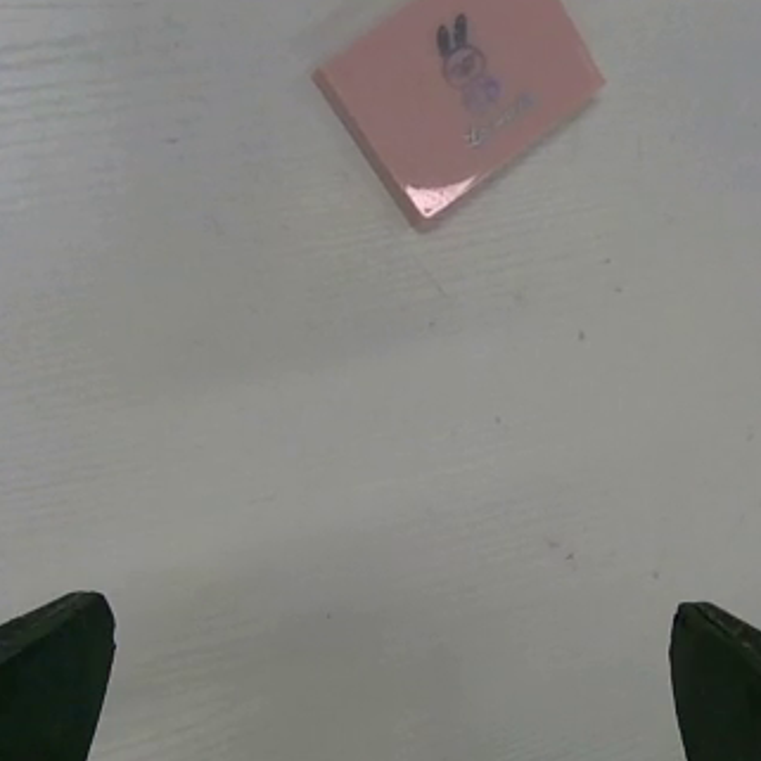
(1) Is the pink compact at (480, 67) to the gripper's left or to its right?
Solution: right
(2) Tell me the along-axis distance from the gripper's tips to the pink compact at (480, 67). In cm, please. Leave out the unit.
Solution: 18.4
